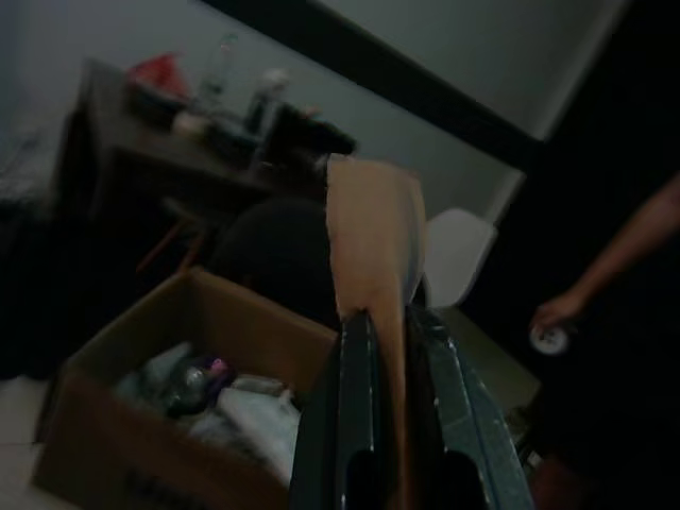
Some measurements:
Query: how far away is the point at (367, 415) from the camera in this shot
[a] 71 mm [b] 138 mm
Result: a
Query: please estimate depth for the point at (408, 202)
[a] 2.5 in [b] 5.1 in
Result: b
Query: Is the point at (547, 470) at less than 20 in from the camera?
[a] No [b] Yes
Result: a
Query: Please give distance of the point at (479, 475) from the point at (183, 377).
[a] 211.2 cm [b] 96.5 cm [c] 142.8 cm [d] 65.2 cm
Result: d
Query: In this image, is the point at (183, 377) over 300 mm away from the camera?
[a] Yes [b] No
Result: a
